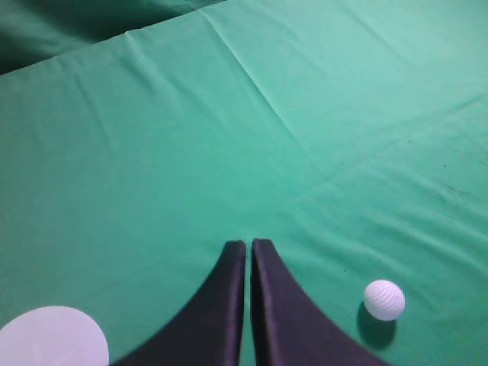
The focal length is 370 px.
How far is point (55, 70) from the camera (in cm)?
55.6
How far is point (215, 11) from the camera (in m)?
0.631
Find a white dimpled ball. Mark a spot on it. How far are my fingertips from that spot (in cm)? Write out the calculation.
Where the fingertips would meet: pixel (251, 269), depth ≈ 12.0 cm
White dimpled ball: pixel (383, 295), depth ≈ 36.8 cm
Forward = object depth − fingertip depth = 36.8 − 12.0 = 24.8 cm
Right of the fingertips ≈ 13.4 cm
Down from the fingertips ≈ 9.0 cm
Total distance = √(forward² + right² + down²) = √(24.8² + 13.4² + 9.0²) = 29.6 cm
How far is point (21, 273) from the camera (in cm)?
41.2
